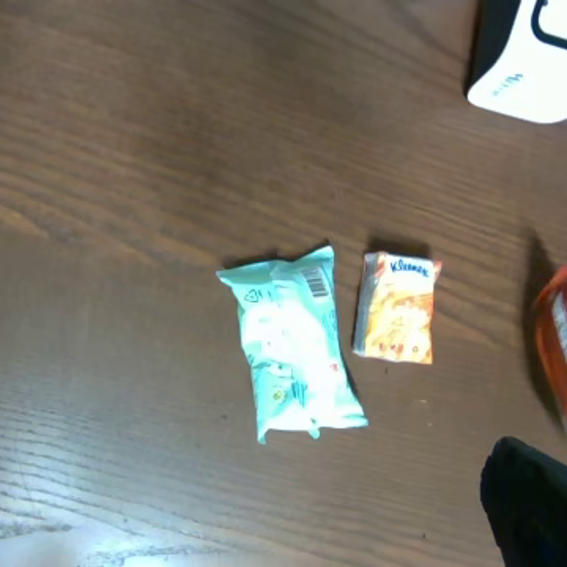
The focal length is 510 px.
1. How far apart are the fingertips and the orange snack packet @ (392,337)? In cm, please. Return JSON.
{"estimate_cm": 27.4}
